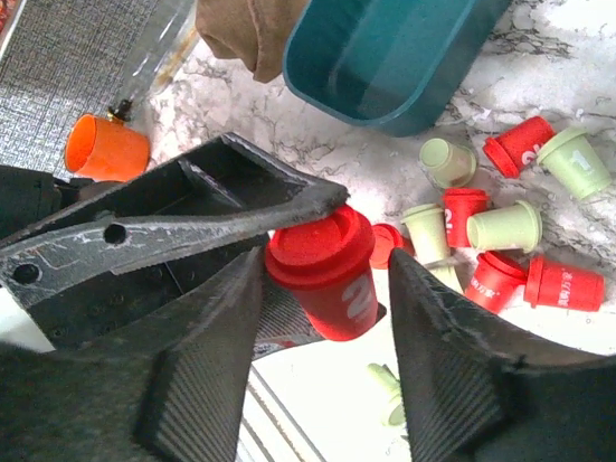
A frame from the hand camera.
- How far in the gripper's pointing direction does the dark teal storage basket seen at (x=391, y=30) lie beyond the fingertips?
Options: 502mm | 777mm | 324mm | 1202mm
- 324mm
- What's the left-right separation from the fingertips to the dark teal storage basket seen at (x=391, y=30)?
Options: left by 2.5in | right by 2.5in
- right by 2.5in
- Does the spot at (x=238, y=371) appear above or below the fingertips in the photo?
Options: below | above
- below
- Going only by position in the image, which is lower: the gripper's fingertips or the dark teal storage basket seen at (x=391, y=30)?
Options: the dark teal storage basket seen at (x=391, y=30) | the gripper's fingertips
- the gripper's fingertips
